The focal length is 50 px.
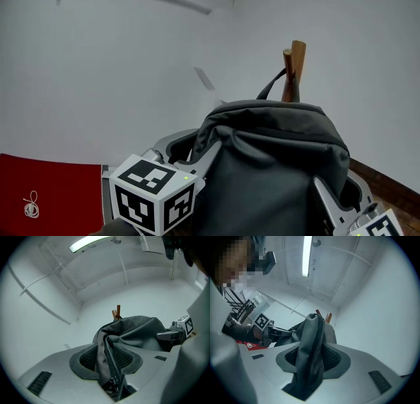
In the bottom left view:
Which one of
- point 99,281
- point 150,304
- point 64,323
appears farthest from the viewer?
point 99,281

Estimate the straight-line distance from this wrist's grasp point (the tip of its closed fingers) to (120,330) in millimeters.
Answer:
60

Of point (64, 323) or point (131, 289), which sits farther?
point (131, 289)

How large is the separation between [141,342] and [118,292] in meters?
1.400

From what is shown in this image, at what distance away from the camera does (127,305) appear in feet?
3.110

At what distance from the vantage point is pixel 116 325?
0.146m

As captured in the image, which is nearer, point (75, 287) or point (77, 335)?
point (77, 335)

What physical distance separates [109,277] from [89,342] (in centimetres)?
169.5

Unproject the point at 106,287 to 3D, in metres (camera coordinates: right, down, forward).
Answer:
(0.035, -1.004, 1.362)

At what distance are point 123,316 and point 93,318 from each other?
659 mm

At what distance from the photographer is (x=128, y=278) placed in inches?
47.51

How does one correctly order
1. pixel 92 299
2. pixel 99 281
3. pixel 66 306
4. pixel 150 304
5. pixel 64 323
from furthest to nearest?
pixel 92 299
pixel 99 281
pixel 66 306
pixel 64 323
pixel 150 304

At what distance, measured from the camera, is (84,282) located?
127.8 centimetres

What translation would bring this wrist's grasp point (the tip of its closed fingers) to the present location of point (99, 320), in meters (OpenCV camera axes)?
(-0.142, -0.029, 0.921)

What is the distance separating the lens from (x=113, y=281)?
123.9 cm

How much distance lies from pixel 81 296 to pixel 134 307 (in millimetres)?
1619

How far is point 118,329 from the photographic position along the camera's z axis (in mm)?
148

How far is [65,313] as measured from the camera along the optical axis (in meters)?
0.979

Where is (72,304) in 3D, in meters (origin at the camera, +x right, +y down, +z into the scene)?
(-0.945, -0.438, 1.270)

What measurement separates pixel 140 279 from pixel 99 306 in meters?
1.665

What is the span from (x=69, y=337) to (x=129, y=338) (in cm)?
122.8

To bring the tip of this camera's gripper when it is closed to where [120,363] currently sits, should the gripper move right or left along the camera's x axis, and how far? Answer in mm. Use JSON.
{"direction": "right", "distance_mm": 22}

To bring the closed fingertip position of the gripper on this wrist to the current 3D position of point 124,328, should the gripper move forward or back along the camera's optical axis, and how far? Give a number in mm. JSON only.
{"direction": "forward", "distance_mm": 43}

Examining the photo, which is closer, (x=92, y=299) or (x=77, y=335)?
(x=77, y=335)

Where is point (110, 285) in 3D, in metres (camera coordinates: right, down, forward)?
(0.144, -1.038, 1.337)

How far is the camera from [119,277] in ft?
3.787

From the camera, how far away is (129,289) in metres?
1.156
